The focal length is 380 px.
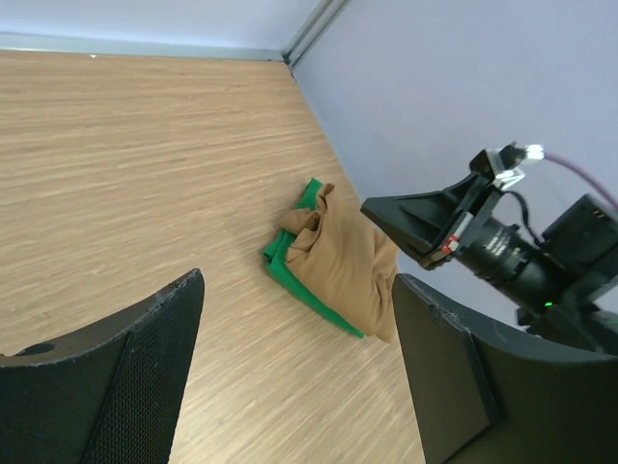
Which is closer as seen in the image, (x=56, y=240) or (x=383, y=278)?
(x=56, y=240)

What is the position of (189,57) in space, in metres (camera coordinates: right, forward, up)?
(-0.176, 0.552, 0.259)

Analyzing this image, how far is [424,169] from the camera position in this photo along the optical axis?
2.041 ft

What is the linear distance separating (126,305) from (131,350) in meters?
0.32

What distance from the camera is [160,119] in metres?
0.48

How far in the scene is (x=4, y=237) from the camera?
1.095ft

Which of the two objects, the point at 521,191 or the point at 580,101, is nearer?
the point at 580,101

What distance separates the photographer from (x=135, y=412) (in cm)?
8.7

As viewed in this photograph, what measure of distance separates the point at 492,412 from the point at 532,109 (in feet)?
1.76

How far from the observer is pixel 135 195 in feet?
1.38

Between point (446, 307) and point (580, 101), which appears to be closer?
point (446, 307)

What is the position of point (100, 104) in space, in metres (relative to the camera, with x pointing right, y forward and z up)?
(-0.244, 0.439, 0.151)

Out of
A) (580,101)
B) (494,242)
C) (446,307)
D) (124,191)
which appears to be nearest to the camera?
(446,307)

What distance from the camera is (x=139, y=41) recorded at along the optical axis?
1.667ft

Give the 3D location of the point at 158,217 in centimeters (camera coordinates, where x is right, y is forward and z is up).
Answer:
(-17.1, 42.8, 1.8)

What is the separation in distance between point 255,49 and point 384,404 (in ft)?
1.99

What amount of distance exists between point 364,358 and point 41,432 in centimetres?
50.6

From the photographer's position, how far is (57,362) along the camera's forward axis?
0.205ft

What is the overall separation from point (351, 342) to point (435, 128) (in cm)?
35.1

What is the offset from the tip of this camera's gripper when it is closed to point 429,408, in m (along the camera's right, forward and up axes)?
(0.038, -0.041, -0.032)

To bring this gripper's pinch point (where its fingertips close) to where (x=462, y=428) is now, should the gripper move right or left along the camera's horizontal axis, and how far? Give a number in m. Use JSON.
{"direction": "right", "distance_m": 0.038}

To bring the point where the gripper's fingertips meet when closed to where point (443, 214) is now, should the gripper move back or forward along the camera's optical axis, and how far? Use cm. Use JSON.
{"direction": "forward", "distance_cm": 22.1}

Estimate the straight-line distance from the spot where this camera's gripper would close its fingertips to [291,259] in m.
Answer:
0.30

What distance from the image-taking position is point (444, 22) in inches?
21.21

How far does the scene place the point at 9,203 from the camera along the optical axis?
345 mm

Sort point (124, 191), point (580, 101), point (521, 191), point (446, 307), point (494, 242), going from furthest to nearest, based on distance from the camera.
point (521, 191), point (580, 101), point (124, 191), point (494, 242), point (446, 307)

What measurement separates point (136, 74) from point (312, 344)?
16.31 inches
